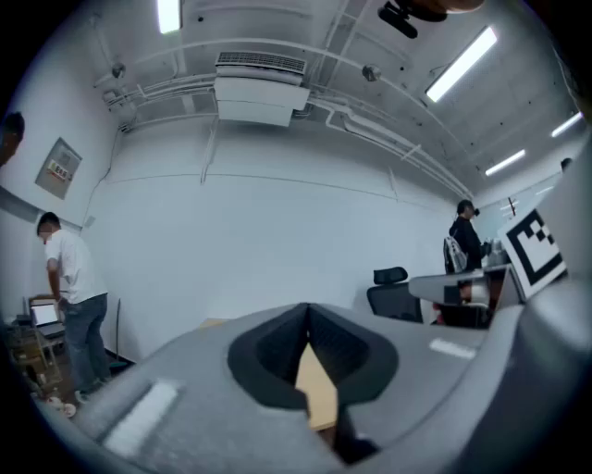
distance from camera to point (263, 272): 1.24 m.
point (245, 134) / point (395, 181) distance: 2.53 m.
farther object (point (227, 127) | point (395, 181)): Point (395, 181).
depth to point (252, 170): 1.48 m.
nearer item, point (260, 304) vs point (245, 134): Point (260, 304).
